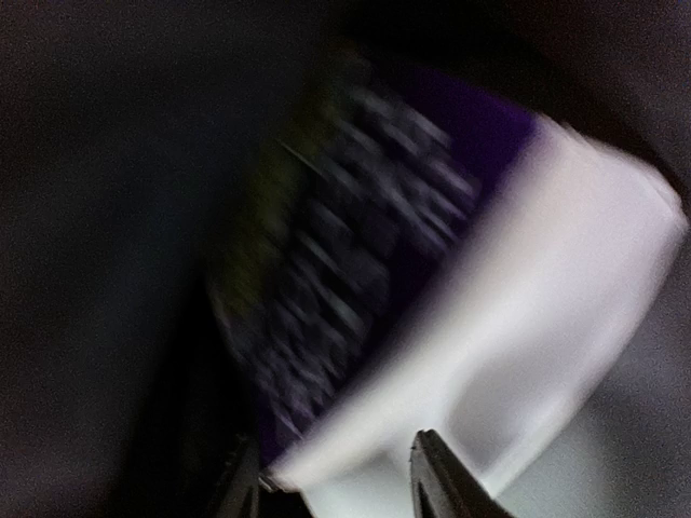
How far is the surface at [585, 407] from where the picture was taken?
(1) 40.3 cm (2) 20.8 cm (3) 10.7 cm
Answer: (3)
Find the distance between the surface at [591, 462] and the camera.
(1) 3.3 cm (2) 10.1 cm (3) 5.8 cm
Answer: (2)
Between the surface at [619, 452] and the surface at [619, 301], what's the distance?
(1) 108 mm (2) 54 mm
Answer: (2)
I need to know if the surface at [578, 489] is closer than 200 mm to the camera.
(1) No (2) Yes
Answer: (2)
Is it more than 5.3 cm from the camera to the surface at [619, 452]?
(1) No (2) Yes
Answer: (2)
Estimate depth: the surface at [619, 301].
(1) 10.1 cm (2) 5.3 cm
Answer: (1)
